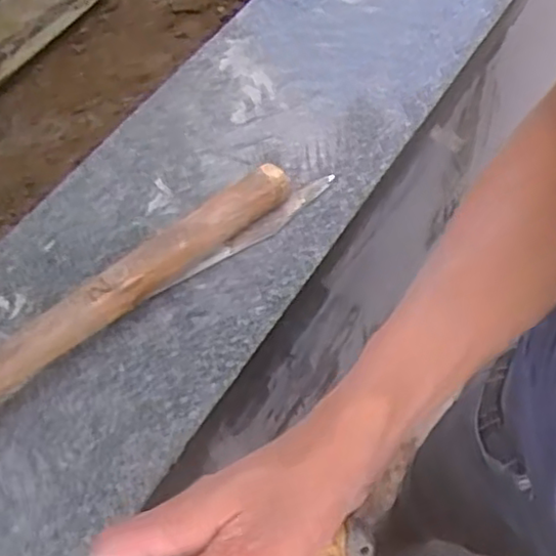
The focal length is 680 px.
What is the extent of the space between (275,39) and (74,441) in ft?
1.246

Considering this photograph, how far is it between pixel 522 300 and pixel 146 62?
1.794ft

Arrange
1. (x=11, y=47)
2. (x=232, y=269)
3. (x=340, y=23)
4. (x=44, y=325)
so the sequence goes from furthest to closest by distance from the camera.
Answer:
(x=11, y=47), (x=340, y=23), (x=232, y=269), (x=44, y=325)

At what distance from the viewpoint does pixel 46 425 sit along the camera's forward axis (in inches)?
17.63

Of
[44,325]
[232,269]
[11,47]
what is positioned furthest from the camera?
[11,47]

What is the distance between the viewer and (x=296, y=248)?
1.629 ft

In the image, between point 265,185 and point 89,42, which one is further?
point 89,42

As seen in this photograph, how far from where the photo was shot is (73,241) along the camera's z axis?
514mm

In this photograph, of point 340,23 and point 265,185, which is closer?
point 265,185

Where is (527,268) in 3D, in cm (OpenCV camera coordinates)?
(13.9, -0.5, 36.8)

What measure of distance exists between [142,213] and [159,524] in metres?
0.254

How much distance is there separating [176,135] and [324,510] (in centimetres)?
34.5

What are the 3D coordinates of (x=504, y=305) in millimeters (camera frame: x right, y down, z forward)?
(124, 15, 366)

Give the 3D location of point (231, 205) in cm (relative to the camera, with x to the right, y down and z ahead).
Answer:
(-3.2, -5.2, 48.9)

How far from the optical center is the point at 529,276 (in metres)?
0.369

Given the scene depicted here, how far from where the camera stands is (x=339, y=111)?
1.848 feet

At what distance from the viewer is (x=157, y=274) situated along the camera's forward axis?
0.464m

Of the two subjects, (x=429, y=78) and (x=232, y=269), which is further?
(x=429, y=78)

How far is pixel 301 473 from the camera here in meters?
0.326

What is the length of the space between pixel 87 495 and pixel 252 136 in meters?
0.292

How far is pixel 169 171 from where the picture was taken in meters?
0.544

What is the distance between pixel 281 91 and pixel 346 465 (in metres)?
0.355

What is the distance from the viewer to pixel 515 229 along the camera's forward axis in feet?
1.186
